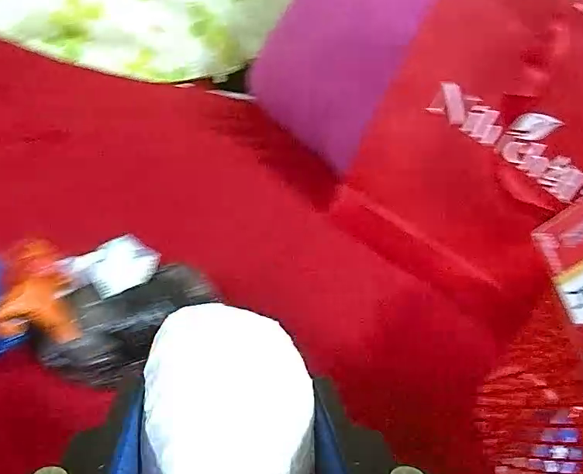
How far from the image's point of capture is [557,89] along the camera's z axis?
38.5 centimetres

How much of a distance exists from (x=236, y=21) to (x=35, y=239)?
0.689 metres

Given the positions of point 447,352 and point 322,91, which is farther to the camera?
point 322,91

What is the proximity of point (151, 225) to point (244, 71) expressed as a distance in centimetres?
57.5

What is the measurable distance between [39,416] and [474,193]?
42.6 centimetres

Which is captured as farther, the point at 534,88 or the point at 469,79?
the point at 469,79

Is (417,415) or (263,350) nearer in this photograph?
(263,350)

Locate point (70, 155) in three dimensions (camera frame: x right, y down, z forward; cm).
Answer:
(-22.9, -8.9, 45.8)

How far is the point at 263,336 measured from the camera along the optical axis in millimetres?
120

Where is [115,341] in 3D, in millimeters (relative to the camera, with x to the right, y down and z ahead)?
(-103, 62, 263)

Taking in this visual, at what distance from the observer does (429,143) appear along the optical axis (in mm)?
455

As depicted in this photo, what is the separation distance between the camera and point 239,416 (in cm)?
10.1

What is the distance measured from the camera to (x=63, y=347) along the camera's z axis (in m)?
0.247

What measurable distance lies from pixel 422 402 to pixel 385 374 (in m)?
0.040

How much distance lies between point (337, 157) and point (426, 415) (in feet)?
1.169

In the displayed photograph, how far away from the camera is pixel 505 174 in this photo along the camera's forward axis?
1.433ft

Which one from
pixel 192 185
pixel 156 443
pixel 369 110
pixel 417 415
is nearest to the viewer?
pixel 156 443

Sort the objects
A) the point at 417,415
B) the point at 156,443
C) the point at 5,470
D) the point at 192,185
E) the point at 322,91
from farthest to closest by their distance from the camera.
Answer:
the point at 322,91, the point at 192,185, the point at 417,415, the point at 5,470, the point at 156,443

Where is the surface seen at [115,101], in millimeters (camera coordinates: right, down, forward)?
(-233, -187, 595)

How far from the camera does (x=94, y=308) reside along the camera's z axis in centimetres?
26.1

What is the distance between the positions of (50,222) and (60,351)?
16.4 cm

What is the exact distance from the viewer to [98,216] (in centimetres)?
40.0

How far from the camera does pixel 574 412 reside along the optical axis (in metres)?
0.267
